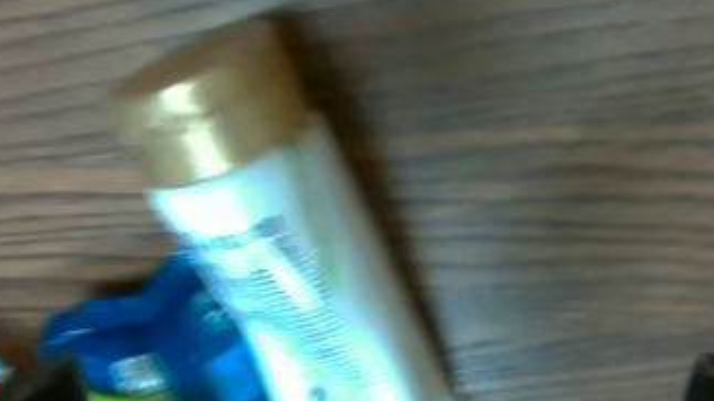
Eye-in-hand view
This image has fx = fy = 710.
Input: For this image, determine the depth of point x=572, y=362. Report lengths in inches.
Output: 9.4in or so.
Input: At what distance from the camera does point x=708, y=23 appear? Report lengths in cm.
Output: 19.2cm from the camera.
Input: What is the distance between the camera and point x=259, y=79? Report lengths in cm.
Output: 17.0cm, roughly.
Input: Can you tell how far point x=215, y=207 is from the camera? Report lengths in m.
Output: It's about 0.180m away.
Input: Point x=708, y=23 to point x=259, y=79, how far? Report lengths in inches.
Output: Around 5.0in, point to point.
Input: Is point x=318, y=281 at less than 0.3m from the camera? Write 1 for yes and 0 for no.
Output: 1
